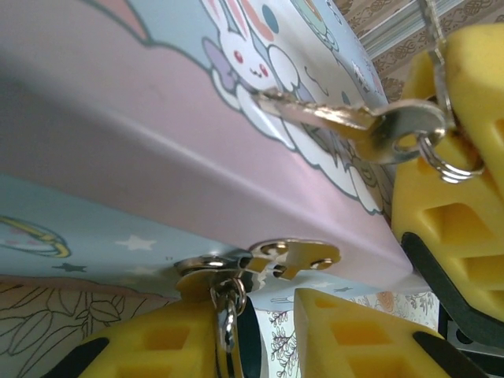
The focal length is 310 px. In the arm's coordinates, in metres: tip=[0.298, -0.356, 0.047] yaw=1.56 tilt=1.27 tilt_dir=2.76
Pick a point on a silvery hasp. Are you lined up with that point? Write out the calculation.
Silvery hasp: at (272, 258)
Going straight down, the gripper lands at: (260, 301)
Error right in the image ≈ -0.028 m, after correcting for the viewing angle (in raw pixels, the point is right of the landing spot)
Error up in the image ≈ -0.004 m
Image right, in the arm's axes = (cos(yaw), sin(yaw)) = (cos(1.56), sin(1.56)) = (0.011, 1.000)
Image up, in the arm's axes = (-sin(yaw), cos(yaw)) = (-1.000, 0.011)
Move = error right × image right + error up × image up = -0.028 × (0.011, 1.000) + (-0.004) × (-1.000, 0.011) = (0.004, -0.028) m
New position = tip + move = (0.298, -0.356) + (0.004, -0.028) = (0.302, -0.384) m
Length of the move = √(0.004² + (-0.028)²) = 0.028 m
Lined up (within 0.02 m)? 0.028 ≥ 0.02, so no
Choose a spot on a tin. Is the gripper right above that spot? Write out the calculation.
Tin: at (119, 118)
Going straight down, the gripper lands at: (260, 301)
Error right in the image ≈ -0.066 m
Error up in the image ≈ -0.006 m, after correcting for the viewing angle (in raw pixels, the point is above the landing spot)
Image right, in the arm's axes = (cos(yaw), sin(yaw)) = (cos(1.56), sin(1.56)) = (0.011, 1.000)
Image up, in the arm's axes = (-sin(yaw), cos(yaw)) = (-1.000, 0.011)
Move = error right × image right + error up × image up = -0.066 × (0.011, 1.000) + (-0.006) × (-1.000, 0.011) = (0.005, -0.066) m
New position = tip + move = (0.298, -0.356) + (0.005, -0.066) = (0.303, -0.422) m
Length of the move = √(0.005² + (-0.066)²) = 0.066 m
Lined up (within 0.02 m)? 0.066 ≥ 0.02, so no
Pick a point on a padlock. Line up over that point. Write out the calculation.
Padlock: at (206, 265)
Going straight down, the gripper lands at: (260, 301)
Error right in the image ≈ -0.034 m
Error up in the image ≈ -0.003 m
Image right, in the arm's axes = (cos(yaw), sin(yaw)) = (cos(1.56), sin(1.56)) = (0.011, 1.000)
Image up, in the arm's axes = (-sin(yaw), cos(yaw)) = (-1.000, 0.011)
Move = error right × image right + error up × image up = -0.034 × (0.011, 1.000) + (-0.003) × (-1.000, 0.011) = (0.003, -0.034) m
New position = tip + move = (0.298, -0.356) + (0.003, -0.034) = (0.301, -0.390) m
Length of the move = √(0.003² + (-0.034)²) = 0.034 m
Lined up to begin with (within 0.02 m)? 0.034 ≥ 0.02, so no
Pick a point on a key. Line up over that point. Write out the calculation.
Key: at (331, 116)
Going straight down, the gripper lands at: (260, 301)
Error right in the image ≈ -0.039 m, after correcting for the viewing angle (in raw pixels, the point is right of the landing spot)
Error up in the image ≈ 0.010 m
Image right, in the arm's axes = (cos(yaw), sin(yaw)) = (cos(1.56), sin(1.56)) = (0.011, 1.000)
Image up, in the arm's axes = (-sin(yaw), cos(yaw)) = (-1.000, 0.011)
Move = error right × image right + error up × image up = -0.039 × (0.011, 1.000) + 0.010 × (-1.000, 0.011) = (-0.010, -0.039) m
New position = tip + move = (0.298, -0.356) + (-0.010, -0.039) = (0.288, -0.395) m
Length of the move = √((-0.010)² + (-0.039)²) = 0.040 m
Lined up to begin with (within 0.02 m)? 0.040 ≥ 0.02, so no
